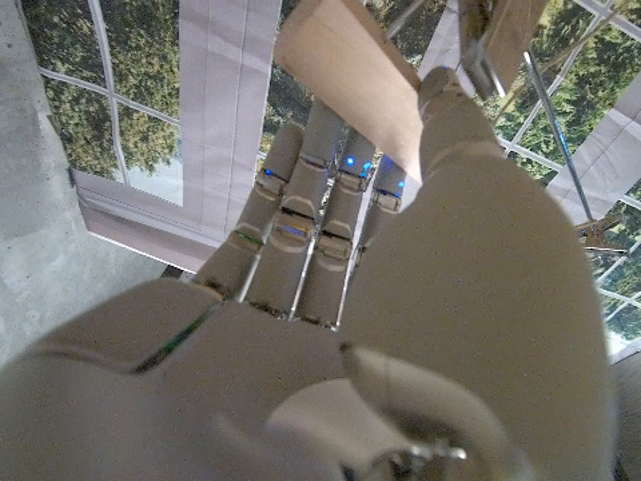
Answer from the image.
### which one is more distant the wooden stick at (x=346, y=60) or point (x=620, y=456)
point (x=620, y=456)

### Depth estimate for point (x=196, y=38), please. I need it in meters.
0.528

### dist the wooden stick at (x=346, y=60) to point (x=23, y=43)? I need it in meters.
0.766

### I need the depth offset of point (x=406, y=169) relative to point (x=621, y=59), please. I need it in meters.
-0.295

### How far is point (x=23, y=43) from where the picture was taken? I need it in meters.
0.591

